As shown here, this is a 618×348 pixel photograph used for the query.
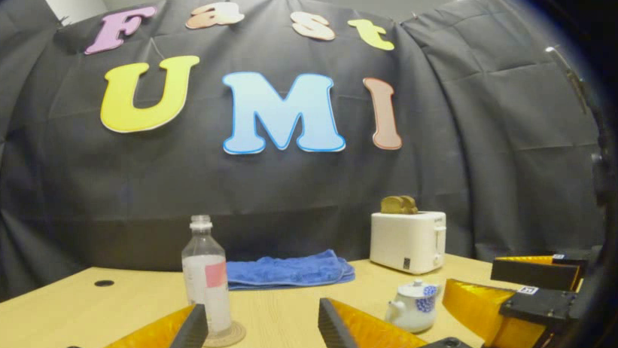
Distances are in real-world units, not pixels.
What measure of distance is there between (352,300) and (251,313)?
203 mm

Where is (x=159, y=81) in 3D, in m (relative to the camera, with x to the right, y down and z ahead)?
(-0.473, -0.374, 0.640)

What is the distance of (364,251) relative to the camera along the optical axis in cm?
75.1

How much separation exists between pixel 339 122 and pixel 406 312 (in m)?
0.664

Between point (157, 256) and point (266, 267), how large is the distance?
32.7 cm

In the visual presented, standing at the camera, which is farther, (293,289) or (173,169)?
(173,169)

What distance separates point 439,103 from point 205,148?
1.060 m

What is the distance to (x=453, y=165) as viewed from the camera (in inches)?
38.01

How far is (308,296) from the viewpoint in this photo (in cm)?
45.0

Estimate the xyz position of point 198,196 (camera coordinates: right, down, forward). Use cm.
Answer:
(-30.8, 6.7, 61.9)

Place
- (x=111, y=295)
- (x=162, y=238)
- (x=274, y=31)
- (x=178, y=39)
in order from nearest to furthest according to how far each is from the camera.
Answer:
(x=111, y=295), (x=162, y=238), (x=178, y=39), (x=274, y=31)

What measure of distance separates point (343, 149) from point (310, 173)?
0.151 m

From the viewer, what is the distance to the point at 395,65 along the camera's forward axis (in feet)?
3.206

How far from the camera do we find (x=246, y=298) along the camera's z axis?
42.7cm

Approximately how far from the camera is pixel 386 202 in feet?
2.312

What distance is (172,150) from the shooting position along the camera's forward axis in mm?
616

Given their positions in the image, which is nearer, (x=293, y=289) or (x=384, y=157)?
(x=293, y=289)

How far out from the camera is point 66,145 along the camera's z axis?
1.603 ft

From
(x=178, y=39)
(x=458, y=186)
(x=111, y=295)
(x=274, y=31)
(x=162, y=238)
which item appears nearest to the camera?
(x=111, y=295)

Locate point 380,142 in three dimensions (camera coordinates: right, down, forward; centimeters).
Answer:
(26.1, -13.0, 83.8)

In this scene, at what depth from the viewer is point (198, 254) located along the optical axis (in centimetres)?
27.4

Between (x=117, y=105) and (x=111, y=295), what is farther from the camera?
(x=117, y=105)

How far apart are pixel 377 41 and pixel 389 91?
35.9cm
